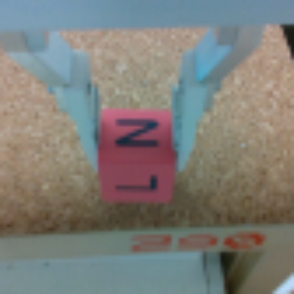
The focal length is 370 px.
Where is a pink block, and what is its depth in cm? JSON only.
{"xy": [138, 162], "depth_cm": 18.1}
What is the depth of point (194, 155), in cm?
22.6
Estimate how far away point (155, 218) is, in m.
0.204
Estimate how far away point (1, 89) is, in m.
0.251
